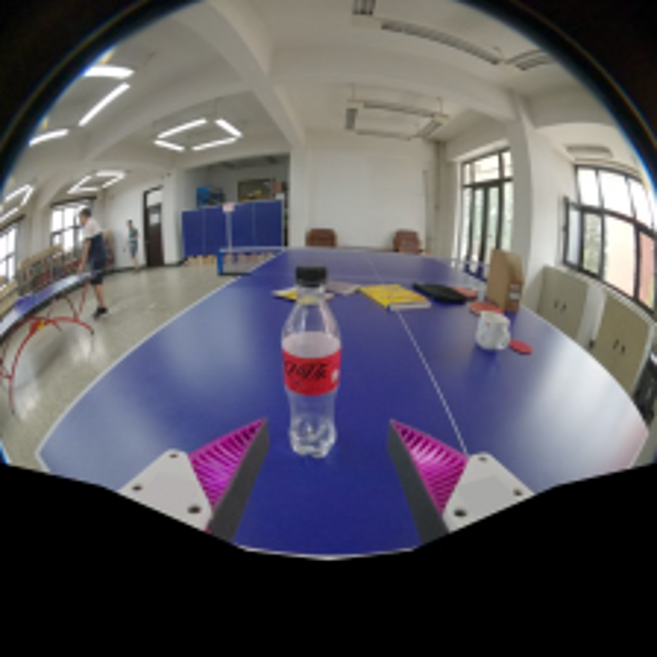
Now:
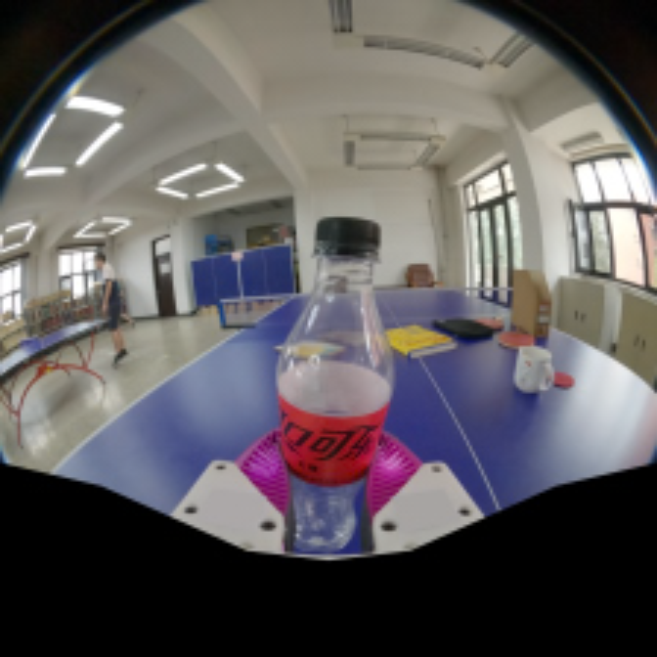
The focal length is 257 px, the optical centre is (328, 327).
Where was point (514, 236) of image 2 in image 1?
[506, 219]
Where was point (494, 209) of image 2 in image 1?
[489, 190]
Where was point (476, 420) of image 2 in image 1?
[440, 361]
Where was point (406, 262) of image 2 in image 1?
[395, 227]
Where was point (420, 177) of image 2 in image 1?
[419, 149]
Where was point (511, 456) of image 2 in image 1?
[466, 389]
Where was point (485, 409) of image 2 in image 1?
[448, 354]
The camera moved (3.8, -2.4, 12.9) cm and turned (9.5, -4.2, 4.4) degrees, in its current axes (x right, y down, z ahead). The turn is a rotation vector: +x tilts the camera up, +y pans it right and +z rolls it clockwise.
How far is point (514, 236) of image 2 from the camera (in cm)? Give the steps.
In image 1: (506, 219)
Lens distortion: too large to triangulate
Depth by eye ~ 346.8 cm
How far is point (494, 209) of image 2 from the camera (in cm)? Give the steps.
In image 1: (489, 190)
Lens distortion: too large to triangulate
Depth by eye ~ 396.7 cm
